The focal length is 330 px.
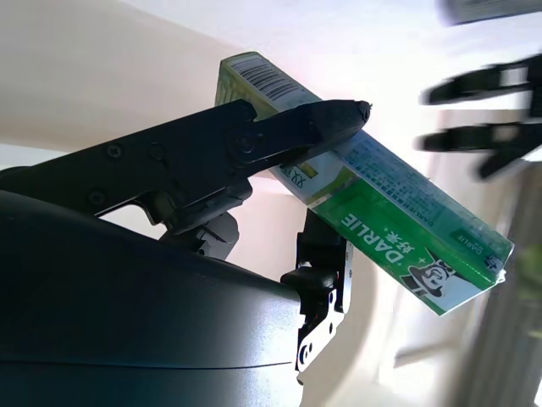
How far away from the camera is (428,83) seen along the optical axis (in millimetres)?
598

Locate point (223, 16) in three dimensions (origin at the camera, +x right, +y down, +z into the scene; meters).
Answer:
(-0.075, -0.259, 0.456)

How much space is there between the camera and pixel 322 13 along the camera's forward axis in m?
0.400

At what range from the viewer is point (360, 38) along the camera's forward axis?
0.452m

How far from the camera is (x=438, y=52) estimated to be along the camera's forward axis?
0.455 m

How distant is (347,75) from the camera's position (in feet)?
2.072

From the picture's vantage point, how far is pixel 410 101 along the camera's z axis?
737 millimetres

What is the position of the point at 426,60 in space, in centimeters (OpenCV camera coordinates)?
(22.1, -21.4, 49.3)

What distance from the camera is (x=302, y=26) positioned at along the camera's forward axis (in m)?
0.445

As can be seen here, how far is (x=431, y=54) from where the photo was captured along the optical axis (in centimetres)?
46.8

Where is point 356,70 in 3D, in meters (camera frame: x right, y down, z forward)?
(0.141, -0.238, 0.593)

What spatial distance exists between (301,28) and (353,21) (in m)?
0.076

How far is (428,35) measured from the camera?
1.342ft
